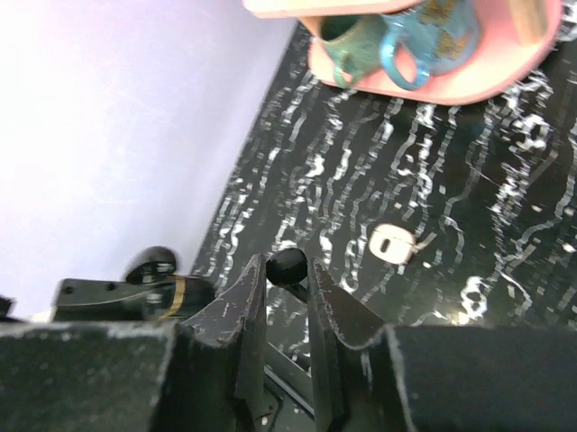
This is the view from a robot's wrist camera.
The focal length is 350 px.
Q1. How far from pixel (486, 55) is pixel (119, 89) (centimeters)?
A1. 58.0

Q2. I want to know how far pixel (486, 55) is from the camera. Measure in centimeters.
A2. 41.4

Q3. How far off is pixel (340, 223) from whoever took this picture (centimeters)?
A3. 52.2

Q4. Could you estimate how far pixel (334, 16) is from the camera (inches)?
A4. 20.3

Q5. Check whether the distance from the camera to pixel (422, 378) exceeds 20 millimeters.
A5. Yes.

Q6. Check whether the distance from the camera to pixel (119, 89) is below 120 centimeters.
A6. Yes.

